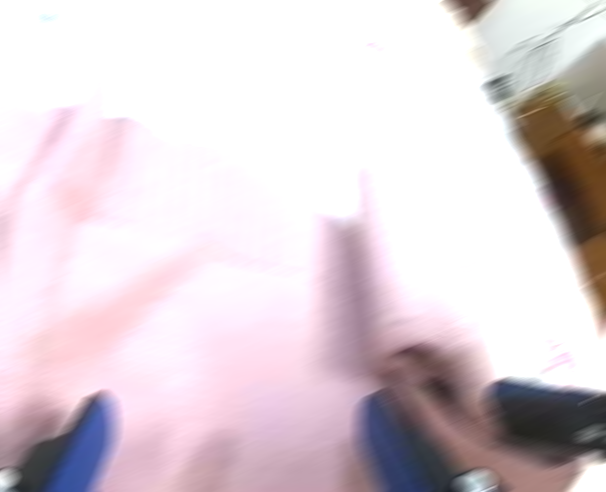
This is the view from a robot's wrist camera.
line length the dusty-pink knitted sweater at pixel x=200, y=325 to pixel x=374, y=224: 5.0 in
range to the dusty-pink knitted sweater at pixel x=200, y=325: 7.3 in
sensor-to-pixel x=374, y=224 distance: 10.1 in
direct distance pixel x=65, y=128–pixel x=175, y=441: 6.2 in
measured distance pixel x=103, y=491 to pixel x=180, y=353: 2.7 in
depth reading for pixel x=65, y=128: 7.1 in
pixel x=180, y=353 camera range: 6.7 in
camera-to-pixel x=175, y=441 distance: 5.8 in
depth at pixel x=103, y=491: 4.6 in
